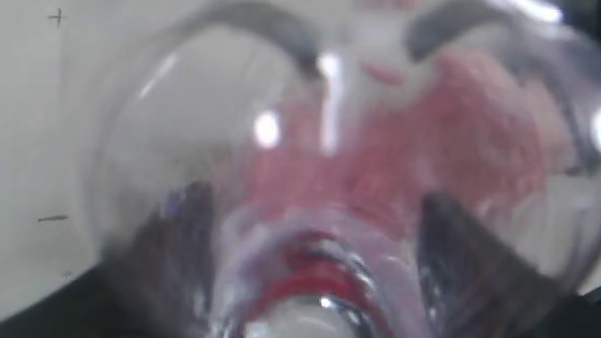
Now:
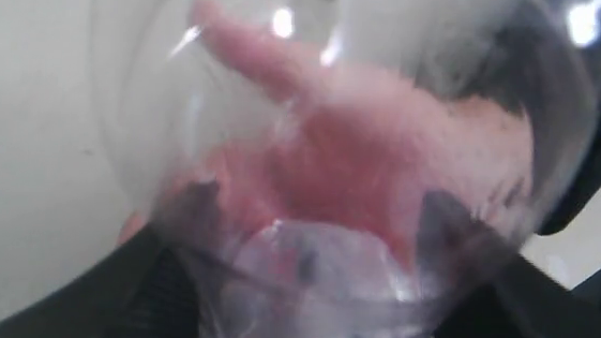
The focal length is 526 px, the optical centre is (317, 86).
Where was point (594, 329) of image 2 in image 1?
on the gripper
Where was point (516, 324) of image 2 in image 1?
on the gripper
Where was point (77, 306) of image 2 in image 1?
on the gripper
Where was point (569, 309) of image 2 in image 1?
on the gripper
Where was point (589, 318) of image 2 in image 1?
on the gripper
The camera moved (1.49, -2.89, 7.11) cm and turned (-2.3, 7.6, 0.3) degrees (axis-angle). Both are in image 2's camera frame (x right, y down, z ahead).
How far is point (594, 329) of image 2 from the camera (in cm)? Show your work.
In image 1: it moves with the camera, so can't triangulate
Depth ≈ 6.8 cm
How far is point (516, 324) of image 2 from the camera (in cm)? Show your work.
In image 1: it moves with the camera, so can't triangulate
Depth ≈ 6.9 cm
